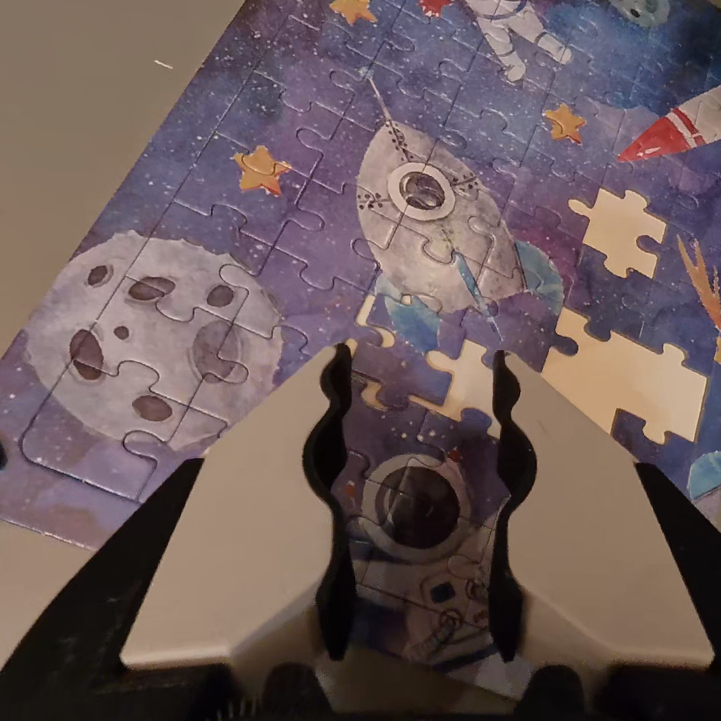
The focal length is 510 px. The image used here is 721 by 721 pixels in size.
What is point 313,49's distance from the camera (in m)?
0.188

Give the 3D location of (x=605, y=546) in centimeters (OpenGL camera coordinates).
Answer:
(3.7, -2.8, -7.0)

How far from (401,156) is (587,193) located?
0.232 ft

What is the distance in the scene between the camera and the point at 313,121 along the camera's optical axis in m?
0.179

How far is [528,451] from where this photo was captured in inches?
3.67

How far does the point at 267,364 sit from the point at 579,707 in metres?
0.119

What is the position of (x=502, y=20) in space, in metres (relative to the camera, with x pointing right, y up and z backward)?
(0.057, 0.130, -0.205)

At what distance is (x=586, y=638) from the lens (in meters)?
0.058

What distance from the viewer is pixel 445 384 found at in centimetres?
15.8

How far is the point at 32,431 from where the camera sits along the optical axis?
140 millimetres

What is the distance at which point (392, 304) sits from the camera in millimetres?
164

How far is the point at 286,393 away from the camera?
116mm

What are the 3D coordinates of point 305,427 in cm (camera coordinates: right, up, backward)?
(-1.0, -1.4, -10.3)

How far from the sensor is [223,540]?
0.260ft
